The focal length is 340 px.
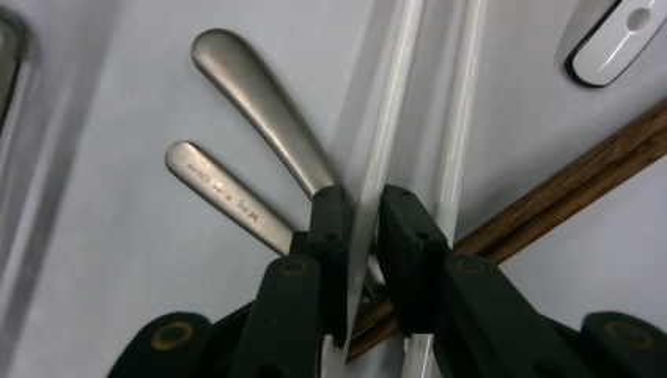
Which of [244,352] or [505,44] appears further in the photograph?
[505,44]

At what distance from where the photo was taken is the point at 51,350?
0.413 ft

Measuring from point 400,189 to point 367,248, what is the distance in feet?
0.062

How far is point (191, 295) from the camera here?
124 millimetres

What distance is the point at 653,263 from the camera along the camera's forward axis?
124mm

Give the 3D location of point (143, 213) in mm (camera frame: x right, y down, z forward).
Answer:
(-67, 9, 121)

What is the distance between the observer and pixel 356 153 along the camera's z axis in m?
0.119

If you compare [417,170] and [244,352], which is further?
[417,170]

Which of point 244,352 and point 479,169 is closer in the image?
point 244,352

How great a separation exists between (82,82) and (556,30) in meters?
0.162

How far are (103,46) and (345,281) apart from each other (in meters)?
0.112

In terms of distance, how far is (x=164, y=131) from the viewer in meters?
0.117

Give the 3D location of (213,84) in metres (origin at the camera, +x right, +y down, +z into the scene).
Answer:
(-0.039, -0.034, 0.112)

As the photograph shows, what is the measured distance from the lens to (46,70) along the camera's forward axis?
4.51 inches

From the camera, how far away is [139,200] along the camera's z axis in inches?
4.72

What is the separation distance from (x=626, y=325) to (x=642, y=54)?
108mm

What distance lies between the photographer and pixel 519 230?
11.0cm

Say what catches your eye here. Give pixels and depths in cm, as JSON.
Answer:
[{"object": "dark wooden chopstick", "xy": [584, 177], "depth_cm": 10.8}]
